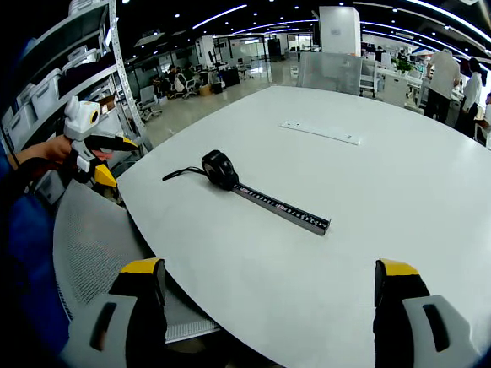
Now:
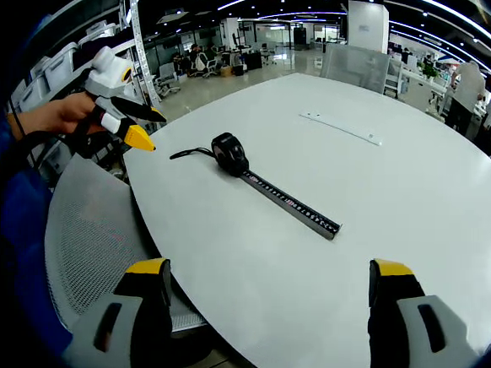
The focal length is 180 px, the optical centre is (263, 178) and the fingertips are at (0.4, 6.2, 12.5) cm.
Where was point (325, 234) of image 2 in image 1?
[317, 231]
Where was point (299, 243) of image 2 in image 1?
[293, 242]
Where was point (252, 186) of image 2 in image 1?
[244, 197]
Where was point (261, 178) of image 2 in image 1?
[252, 188]
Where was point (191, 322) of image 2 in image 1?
[201, 329]
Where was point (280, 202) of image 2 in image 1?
[271, 208]
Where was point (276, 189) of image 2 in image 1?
[266, 197]
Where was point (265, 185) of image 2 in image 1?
[255, 194]
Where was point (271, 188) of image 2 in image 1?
[261, 196]
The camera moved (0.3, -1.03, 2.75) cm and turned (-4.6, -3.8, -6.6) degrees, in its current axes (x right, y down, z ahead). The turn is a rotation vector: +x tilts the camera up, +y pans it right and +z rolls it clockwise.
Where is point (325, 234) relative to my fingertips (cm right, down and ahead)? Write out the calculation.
Match in image 1: (317, 231)
Lens distortion: small
Corrected for the turn = (317, 231) rotated by (4.6, 3.8, 6.6) degrees = (323, 223)
Disparity in y = 223 - 234 = -11 px
Pixels from centre = 223 - 178 = 45 px
Depth = (focal length · move down - pixels from centre · move ahead) / disparity = (180 · (-1.03) - 45 · 2.75) / (-11) = (-185.4 - 123.75) / (-11) = -309.15 / (-11) = 28.1 cm
Right of the camera ≈ 10.5 cm
Down from the camera ≈ 9.6 cm
From the fingertips = (right, down, depth) - fingertips = (10.5, 9.6, 28.1) - (0.4, 6.2, 12.5) = (10.1, 3.4, 15.6) cm
If I closed now, would that point be between the fingertips? no
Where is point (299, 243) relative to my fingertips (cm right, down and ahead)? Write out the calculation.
Match in image 1: (293, 242)
Lens distortion: too large to triangulate
Estimated depth ≈ 27.5 cm
Right of the camera ≈ 5.8 cm
Down from the camera ≈ 10.7 cm
From the fingertips = (right, down, depth) - fingertips = (5.8, 10.7, 27.5) - (0.4, 6.2, 12.5) = (5.4, 4.5, 15.0) cm
If I closed now, would that point be between the fingertips? no
